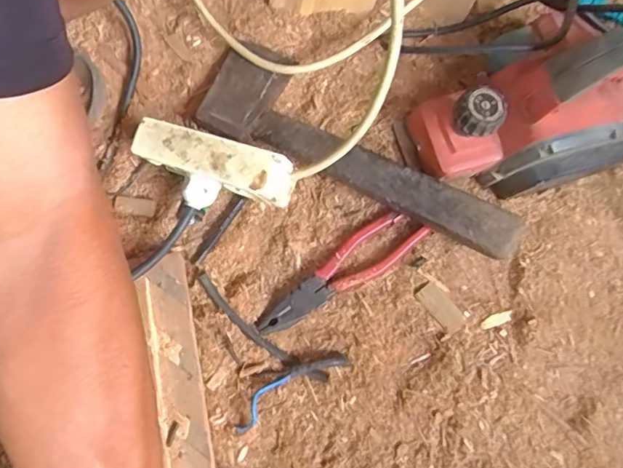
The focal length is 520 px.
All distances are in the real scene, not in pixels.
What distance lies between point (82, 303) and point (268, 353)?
0.28m

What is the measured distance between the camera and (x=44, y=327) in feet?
0.77

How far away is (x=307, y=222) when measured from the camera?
534mm

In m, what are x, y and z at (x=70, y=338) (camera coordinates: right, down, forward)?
(-0.113, 0.049, 0.235)

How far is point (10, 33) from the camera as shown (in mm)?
189

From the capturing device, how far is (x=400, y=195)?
50.4 cm

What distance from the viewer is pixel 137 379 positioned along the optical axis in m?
0.25

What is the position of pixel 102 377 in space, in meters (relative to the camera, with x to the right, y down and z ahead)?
(-0.100, 0.068, 0.240)

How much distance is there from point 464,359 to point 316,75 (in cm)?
32.8

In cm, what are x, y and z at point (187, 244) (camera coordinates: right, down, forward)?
(-12.6, 1.1, 51.4)

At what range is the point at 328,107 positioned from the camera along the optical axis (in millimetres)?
555

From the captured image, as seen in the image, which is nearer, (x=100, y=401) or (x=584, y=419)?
(x=100, y=401)

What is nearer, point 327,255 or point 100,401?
point 100,401

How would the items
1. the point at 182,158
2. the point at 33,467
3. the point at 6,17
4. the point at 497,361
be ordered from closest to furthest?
the point at 6,17 → the point at 33,467 → the point at 182,158 → the point at 497,361

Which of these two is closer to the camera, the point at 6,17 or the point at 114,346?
the point at 6,17

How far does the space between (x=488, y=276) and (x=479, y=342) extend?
6.7cm

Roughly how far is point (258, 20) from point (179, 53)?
95 millimetres

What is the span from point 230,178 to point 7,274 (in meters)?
0.24

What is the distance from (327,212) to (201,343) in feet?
0.60

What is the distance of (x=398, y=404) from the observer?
50.3 centimetres

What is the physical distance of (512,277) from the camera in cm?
53.7

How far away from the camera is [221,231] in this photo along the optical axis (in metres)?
0.53

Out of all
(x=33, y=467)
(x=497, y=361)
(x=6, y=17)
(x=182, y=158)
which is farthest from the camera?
(x=497, y=361)
